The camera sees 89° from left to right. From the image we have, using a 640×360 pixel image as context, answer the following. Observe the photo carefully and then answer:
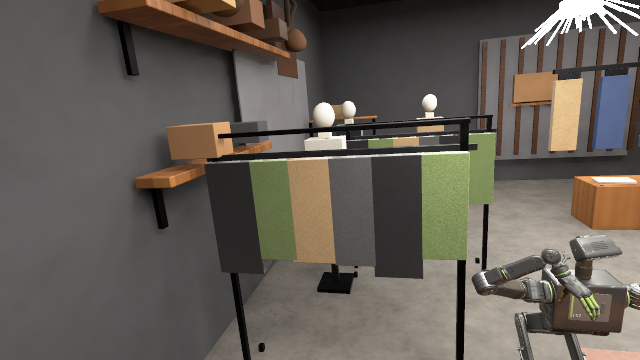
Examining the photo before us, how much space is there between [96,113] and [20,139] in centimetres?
42.2

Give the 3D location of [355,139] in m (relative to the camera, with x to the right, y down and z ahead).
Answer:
(0.395, -0.450, 3.653)

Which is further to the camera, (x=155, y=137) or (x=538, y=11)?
(x=538, y=11)

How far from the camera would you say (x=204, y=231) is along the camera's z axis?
2.784 meters

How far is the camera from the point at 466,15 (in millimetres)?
6764

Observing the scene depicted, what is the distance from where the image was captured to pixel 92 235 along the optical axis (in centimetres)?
176.8

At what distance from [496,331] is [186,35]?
344.9 centimetres

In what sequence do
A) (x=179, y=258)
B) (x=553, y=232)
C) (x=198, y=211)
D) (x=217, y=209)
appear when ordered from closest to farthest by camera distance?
(x=217, y=209)
(x=179, y=258)
(x=198, y=211)
(x=553, y=232)

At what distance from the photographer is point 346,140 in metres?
3.665

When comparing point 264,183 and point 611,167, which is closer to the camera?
point 264,183

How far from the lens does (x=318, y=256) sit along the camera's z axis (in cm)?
211.7

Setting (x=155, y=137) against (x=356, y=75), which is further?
(x=356, y=75)

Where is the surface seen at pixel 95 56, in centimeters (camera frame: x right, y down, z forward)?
(-124.0, -68.2, 181.4)

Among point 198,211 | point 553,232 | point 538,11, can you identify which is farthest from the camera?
point 538,11

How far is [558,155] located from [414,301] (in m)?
5.688

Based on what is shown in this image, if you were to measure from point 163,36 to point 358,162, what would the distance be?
66.55 inches

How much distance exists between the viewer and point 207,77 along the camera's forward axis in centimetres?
288.9

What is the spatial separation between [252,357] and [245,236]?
1.202 metres

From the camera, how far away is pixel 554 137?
5.262 metres

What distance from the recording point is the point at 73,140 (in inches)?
66.05

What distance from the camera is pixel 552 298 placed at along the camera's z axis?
5.094 ft

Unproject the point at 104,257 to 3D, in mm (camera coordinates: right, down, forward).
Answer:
(-1205, 433, 1836)

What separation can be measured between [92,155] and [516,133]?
748.0cm
